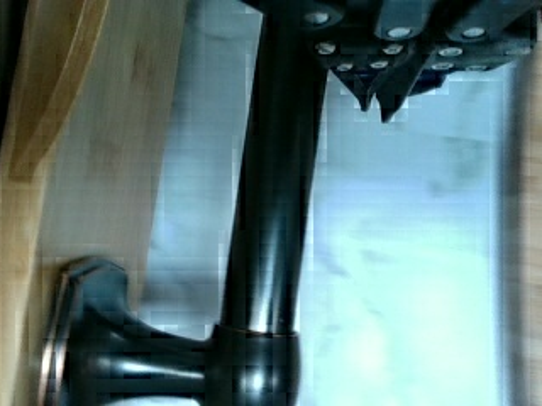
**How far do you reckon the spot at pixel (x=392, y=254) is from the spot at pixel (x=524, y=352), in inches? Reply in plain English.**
Between the spot at pixel (x=392, y=254) and the spot at pixel (x=524, y=352), the distance is 2.7 inches.

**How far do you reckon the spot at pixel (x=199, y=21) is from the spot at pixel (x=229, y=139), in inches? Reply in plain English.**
Between the spot at pixel (x=199, y=21) and the spot at pixel (x=229, y=139), the distance is 2.3 inches.

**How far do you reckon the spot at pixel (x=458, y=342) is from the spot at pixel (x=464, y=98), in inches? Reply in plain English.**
Between the spot at pixel (x=458, y=342) and the spot at pixel (x=464, y=98), the distance is 4.3 inches.

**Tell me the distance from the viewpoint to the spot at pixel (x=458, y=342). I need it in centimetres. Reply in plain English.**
The z-distance from the camera to the spot at pixel (x=458, y=342) is 22.7 centimetres.

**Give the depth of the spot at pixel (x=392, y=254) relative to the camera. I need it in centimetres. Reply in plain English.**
From the lens, the spot at pixel (x=392, y=254) is about 23.2 centimetres away.

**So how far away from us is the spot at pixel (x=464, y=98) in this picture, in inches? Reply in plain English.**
From the viewpoint of this photo, the spot at pixel (x=464, y=98) is 9.3 inches away.

